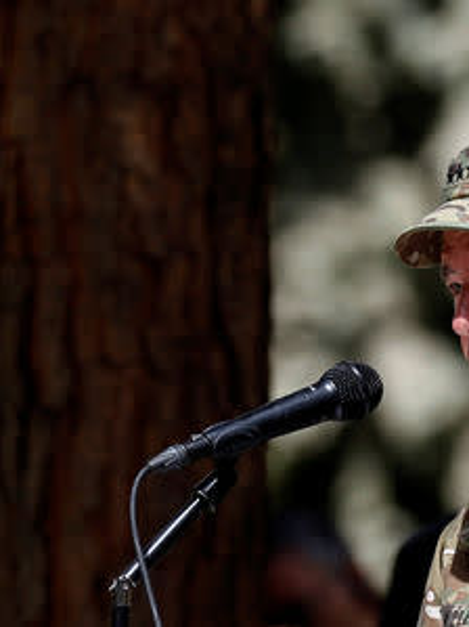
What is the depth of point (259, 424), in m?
4.902
